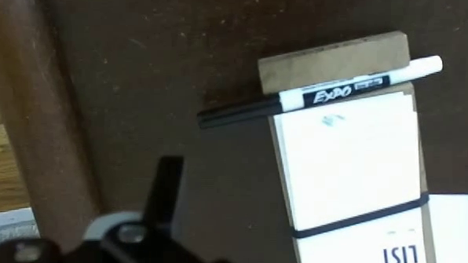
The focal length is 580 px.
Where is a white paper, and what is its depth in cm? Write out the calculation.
Position in the image: (346, 140)
Edges: (283, 173), (417, 148)
Size in the image = sqrt((417 - 283)^2 + (173 - 148)^2) = 136 px
True size ≈ 7.5 cm
Distance from the camera = focal length * true size / size in the image = 580 * 7.5 / 136 = 32.0 cm
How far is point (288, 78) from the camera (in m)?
0.312
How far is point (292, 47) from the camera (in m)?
0.325
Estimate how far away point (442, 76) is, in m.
0.327
